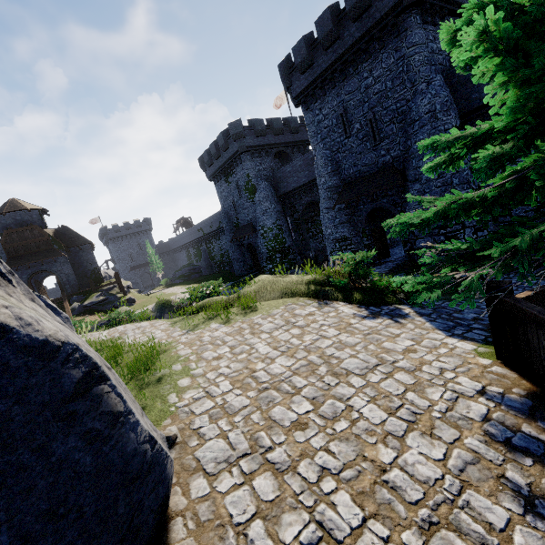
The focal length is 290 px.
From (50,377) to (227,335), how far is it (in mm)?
5887

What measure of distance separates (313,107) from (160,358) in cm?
2285

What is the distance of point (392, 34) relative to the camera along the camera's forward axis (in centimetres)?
1705

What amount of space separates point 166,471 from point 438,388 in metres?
3.94

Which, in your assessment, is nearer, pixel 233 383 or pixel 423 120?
pixel 233 383

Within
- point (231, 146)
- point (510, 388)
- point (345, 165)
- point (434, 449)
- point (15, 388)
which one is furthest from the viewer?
point (231, 146)

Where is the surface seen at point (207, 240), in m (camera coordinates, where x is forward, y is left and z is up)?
(56.92, 12.57, 6.16)

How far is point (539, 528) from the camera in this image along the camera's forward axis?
2.59 metres

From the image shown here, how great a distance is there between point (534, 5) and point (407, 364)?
5104 mm

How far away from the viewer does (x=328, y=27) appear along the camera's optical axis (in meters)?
19.0

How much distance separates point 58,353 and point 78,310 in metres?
36.7

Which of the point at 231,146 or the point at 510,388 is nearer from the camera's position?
the point at 510,388

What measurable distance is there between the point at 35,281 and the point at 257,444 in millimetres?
51929

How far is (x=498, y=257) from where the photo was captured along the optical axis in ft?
13.5

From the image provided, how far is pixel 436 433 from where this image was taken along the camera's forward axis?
12.0 feet

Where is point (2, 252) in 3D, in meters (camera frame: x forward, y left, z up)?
(33.21, 30.70, 2.25)

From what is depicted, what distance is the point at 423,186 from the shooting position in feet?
56.9

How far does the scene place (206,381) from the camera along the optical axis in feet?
18.0

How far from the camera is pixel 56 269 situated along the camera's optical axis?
35.8m

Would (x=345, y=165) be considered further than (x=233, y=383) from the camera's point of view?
Yes

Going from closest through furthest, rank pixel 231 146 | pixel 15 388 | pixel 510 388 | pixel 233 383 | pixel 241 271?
1. pixel 15 388
2. pixel 510 388
3. pixel 233 383
4. pixel 231 146
5. pixel 241 271

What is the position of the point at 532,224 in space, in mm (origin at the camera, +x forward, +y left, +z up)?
(4188, -3737, 689)

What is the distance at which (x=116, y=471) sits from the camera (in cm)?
210
